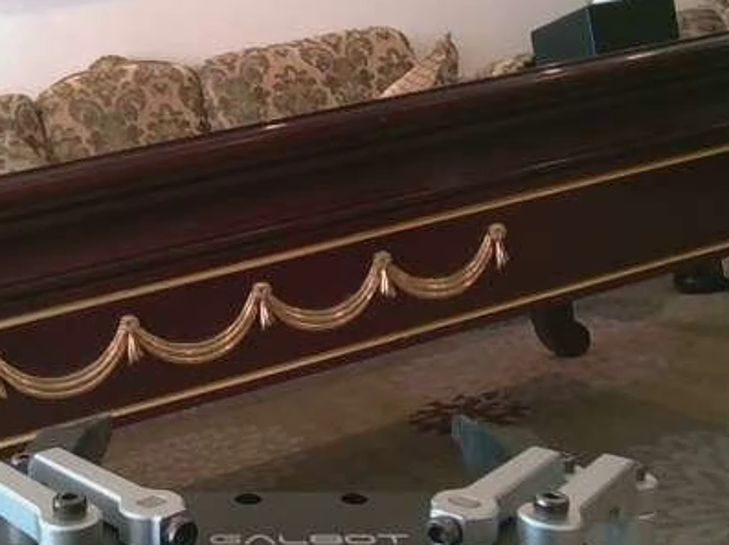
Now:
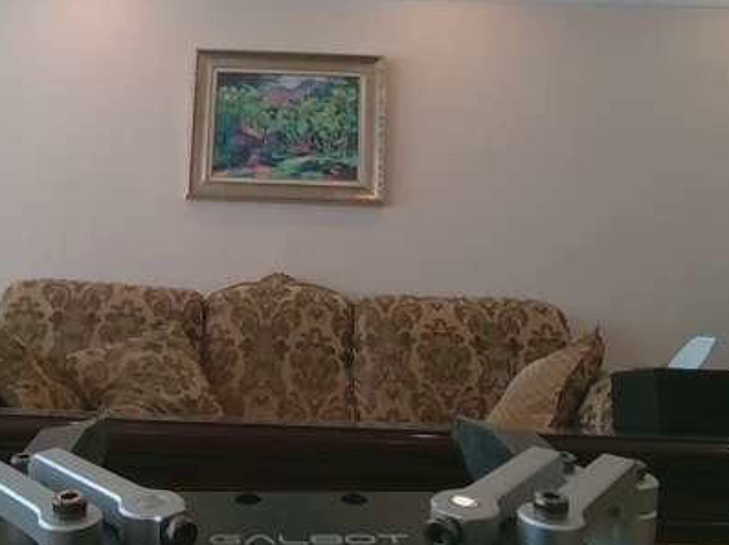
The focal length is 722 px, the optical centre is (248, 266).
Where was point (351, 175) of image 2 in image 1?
out of view
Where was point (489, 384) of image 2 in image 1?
hidden
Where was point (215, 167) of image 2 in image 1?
out of view
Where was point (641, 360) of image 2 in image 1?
[477, 68]
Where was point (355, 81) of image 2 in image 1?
out of view
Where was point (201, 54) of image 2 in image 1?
out of view
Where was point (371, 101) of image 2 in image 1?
out of view
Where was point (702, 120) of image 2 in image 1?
out of view
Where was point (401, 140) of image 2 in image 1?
out of view
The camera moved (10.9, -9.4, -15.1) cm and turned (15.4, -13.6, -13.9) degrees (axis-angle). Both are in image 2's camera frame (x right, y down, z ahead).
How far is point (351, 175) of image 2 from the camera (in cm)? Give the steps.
Same point in image 1: out of view, so can't triangulate
Estimated depth ≈ 292.5 cm
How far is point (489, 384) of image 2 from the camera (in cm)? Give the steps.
Same point in image 1: hidden, so can't triangulate
Estimated depth ≈ 239.4 cm
